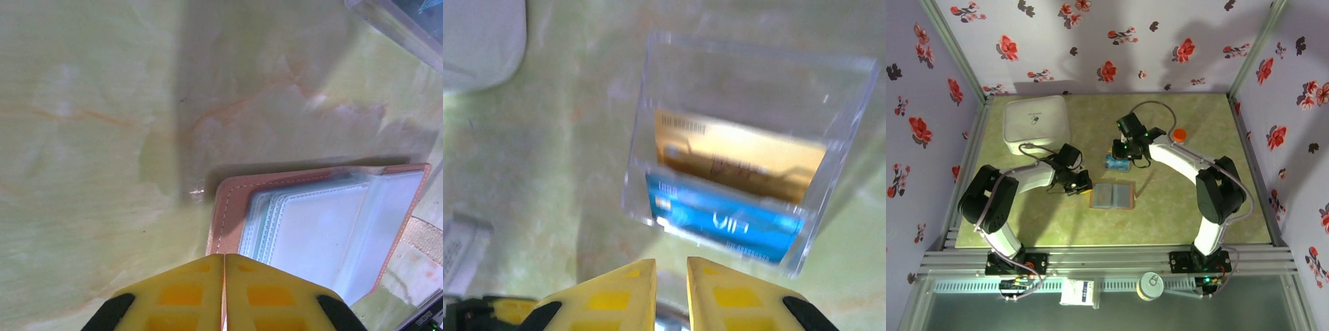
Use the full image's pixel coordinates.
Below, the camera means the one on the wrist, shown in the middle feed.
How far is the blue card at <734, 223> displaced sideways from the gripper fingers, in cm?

Right 3.7 cm.

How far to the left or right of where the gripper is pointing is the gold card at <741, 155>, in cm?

Right 3.6 cm.

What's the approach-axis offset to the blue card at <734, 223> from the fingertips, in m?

0.058 m.

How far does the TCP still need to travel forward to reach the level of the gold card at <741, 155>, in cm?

5.9 cm.

